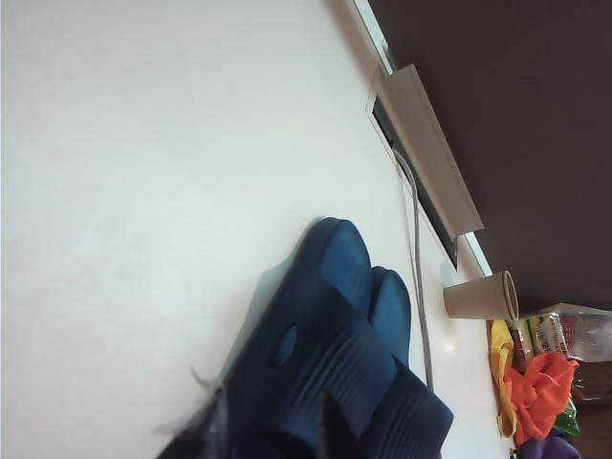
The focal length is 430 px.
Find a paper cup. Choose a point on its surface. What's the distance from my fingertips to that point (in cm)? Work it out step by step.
Where the fingertips would meet: at (271, 404), depth: about 9.5 cm
Paper cup: at (488, 296), depth: about 67.9 cm
Ahead = object depth - fingertip depth = 67.9 - 9.5 = 58.4 cm
Right of the fingertips: about 28.0 cm
Down from the fingertips: about 6.5 cm
Distance = sqrt(ahead^2 + right^2 + down^2) = sqrt(58.4^2 + 28.0^2 + 6.5^2) = 65.1 cm
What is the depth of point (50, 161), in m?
0.22
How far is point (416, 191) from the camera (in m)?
0.70
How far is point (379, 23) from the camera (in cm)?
65.4
